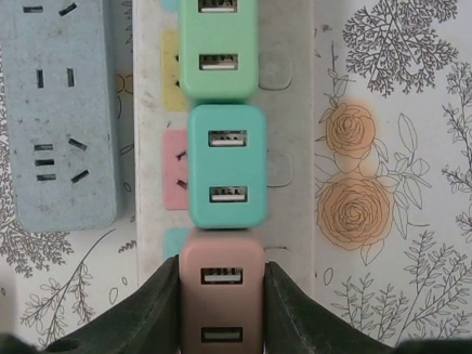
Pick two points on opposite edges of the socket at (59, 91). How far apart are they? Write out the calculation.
Physical span ≈ 4.5 cm
Endpoints: (5, 96), (114, 87)
Apparent span = √((114 - 5)² + (96 - 87)²) = 109 px
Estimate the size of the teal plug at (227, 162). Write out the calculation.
Physical span ≈ 3.9 cm
Endpoints: (227, 105), (227, 227)
Apparent span = 227 - 105 = 122 px
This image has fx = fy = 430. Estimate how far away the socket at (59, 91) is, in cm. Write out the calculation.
Depth = focal length × physical span / apparent span = 430 × 4.5 / 109 = 17.8 cm
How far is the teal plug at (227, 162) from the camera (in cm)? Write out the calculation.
Depth = focal length × physical span / apparent span = 430 × 3.9 / 122 = 13.7 cm
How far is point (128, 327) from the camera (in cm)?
8.3
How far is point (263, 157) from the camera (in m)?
0.138
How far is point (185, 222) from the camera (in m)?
0.183
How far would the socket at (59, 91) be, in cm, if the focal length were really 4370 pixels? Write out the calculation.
Depth = focal length × physical span / apparent span = 4370 × 4.5 / 109 = 180.4 cm
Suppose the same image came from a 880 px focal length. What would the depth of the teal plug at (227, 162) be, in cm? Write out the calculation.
Depth = focal length × physical span / apparent span = 880 × 3.9 / 122 = 28.1 cm
